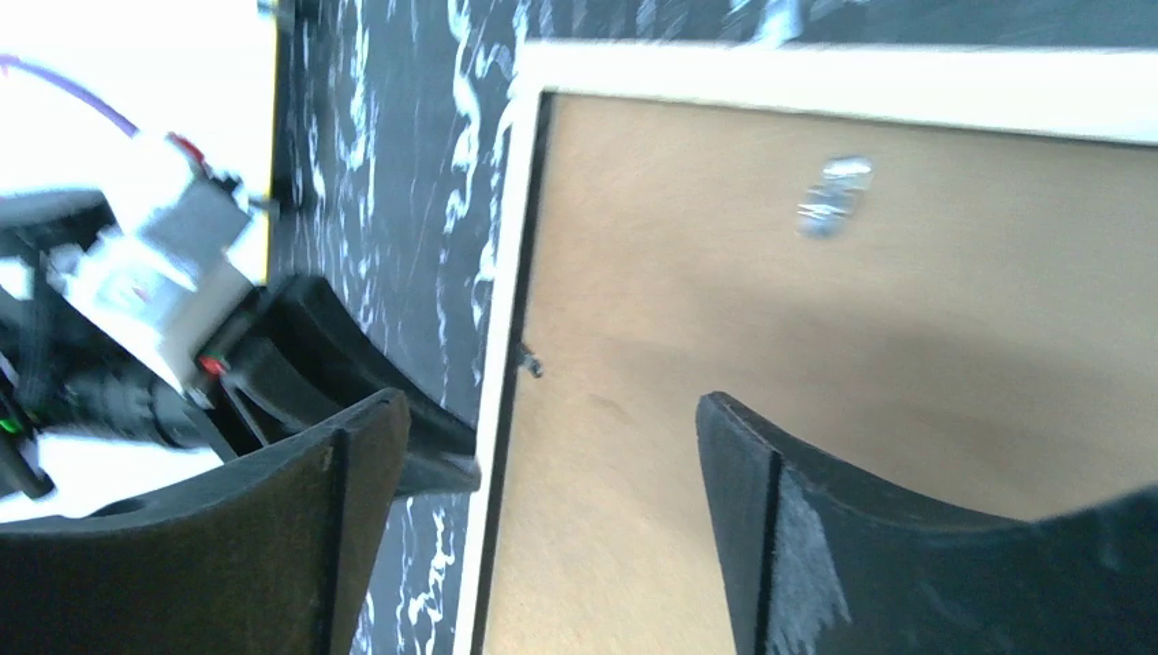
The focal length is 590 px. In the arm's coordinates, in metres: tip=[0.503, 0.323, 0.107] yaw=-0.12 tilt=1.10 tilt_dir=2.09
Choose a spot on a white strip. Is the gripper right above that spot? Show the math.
White strip: pixel (1075, 94)
Going straight down, the gripper lands at: (718, 375)
Error right in the picture ≈ 0.091 m
Error up in the picture ≈ 0.067 m
Picture right, in the arm's axes = (cos(yaw), sin(yaw)) = (cos(-0.12), sin(-0.12)) = (0.993, -0.120)
Picture up, in the arm's axes = (-sin(yaw), cos(yaw)) = (0.120, 0.993)
Move = error right × picture right + error up × picture up = 0.091 × (0.993, -0.120) + 0.067 × (0.120, 0.993) = (0.098, 0.056) m
New position = tip + move = (0.503, 0.323) + (0.098, 0.056) = (0.601, 0.379) m
Distance to move = √(0.098² + 0.056²) = 0.113 m
Lined up (within 0.02 m)? 0.113 ≥ 0.02, so no
